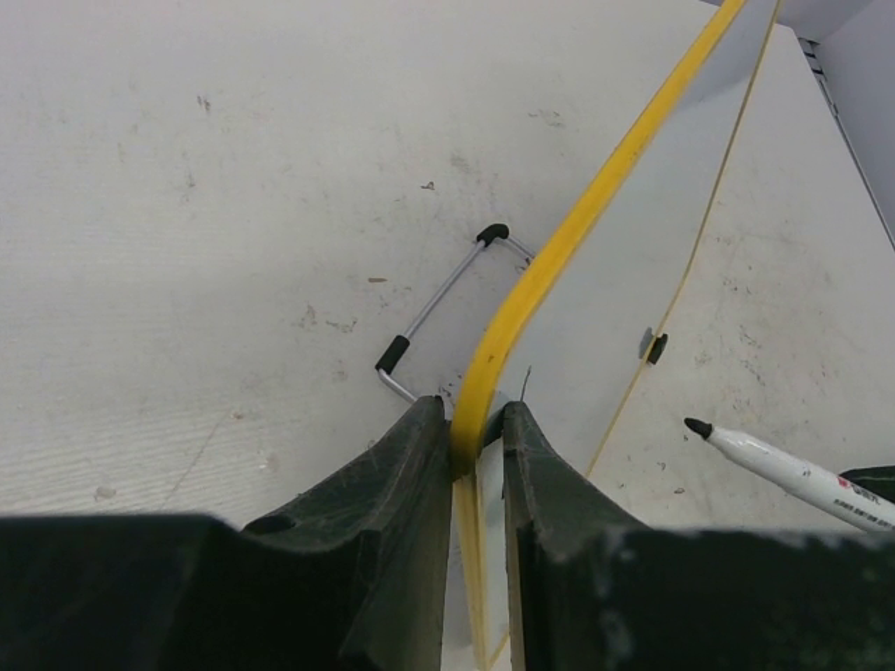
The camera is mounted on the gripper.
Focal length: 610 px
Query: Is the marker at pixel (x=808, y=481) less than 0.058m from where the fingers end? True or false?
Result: false
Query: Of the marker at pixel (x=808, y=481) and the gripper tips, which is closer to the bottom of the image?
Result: the marker at pixel (x=808, y=481)
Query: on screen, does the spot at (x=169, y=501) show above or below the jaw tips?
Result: below
